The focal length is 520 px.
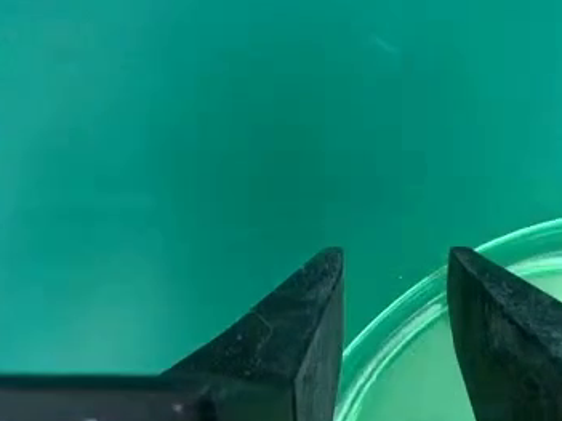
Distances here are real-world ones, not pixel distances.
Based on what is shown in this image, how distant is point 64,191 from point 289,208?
0.156ft

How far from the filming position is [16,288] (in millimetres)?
122

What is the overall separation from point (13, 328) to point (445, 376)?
0.342ft

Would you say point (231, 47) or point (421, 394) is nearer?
point (231, 47)

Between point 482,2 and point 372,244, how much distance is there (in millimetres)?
61

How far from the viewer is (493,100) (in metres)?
0.115

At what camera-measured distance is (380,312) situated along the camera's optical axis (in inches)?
5.05

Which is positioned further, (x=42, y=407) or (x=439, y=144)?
(x=439, y=144)

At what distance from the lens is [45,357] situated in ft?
0.417

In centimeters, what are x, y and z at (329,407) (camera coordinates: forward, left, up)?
(8.8, -0.8, -3.3)

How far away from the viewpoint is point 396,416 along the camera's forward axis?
13.8 cm

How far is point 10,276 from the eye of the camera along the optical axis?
12.1 cm

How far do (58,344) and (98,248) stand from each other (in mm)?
25

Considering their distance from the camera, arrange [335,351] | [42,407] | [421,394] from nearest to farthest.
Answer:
[42,407] < [335,351] < [421,394]

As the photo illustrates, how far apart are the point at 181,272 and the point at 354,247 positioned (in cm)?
4.0

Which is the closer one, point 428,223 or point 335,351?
point 335,351

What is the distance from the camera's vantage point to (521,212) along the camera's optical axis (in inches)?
4.82

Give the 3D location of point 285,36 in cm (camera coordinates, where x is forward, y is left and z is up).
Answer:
(11.0, -0.1, 3.7)

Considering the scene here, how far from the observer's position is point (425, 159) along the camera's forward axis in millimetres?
118

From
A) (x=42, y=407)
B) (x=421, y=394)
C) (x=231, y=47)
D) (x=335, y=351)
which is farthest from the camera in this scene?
(x=421, y=394)

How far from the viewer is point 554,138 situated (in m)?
0.118

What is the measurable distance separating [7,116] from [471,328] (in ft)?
0.330

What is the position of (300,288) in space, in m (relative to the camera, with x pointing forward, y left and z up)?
(0.085, -0.003, -0.013)
